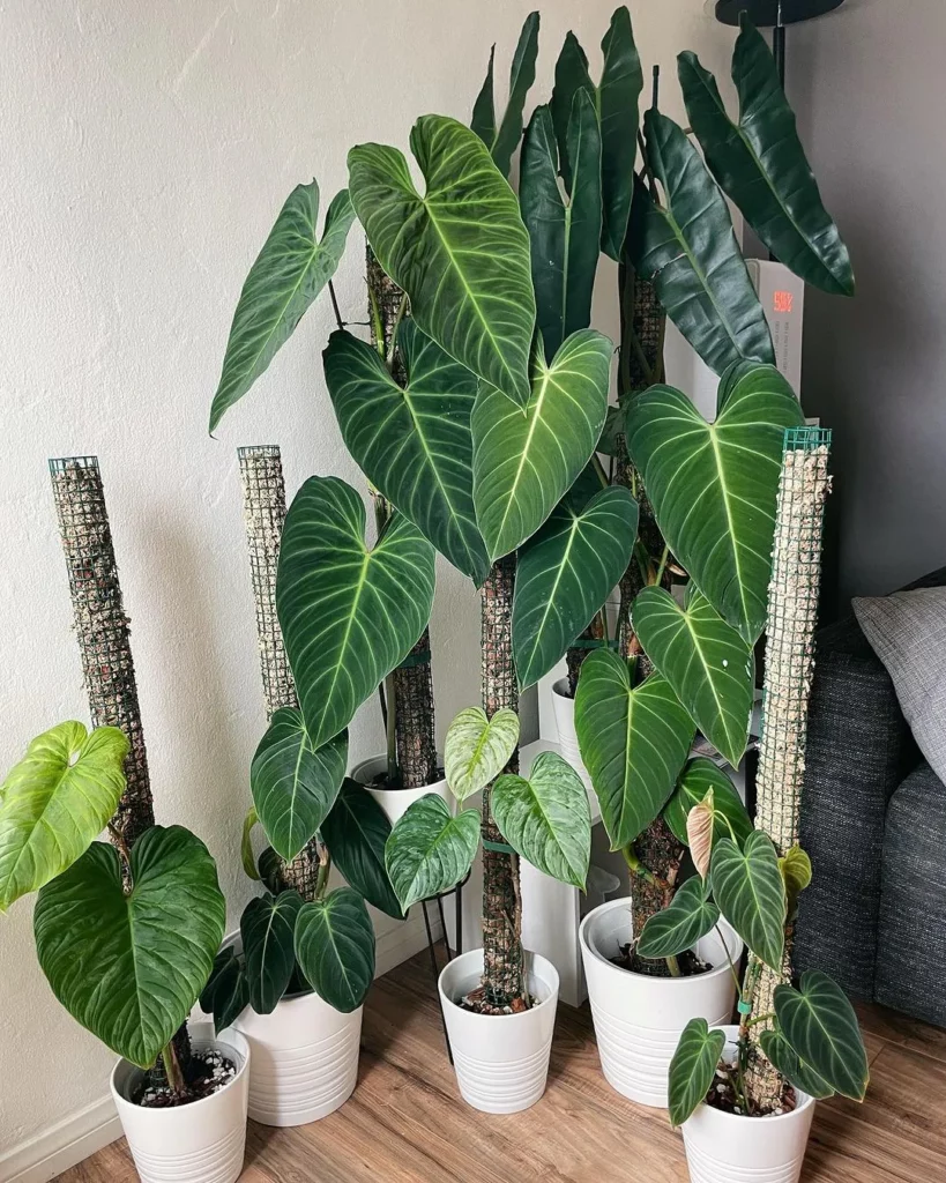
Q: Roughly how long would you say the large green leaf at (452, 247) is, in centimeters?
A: 32 centimeters
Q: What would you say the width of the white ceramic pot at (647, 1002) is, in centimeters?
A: 18 centimeters
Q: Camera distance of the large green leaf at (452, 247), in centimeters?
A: 161 centimeters
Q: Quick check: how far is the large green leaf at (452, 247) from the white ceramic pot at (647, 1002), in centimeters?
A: 96 centimeters
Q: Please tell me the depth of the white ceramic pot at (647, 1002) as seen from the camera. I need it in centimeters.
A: 190 centimeters
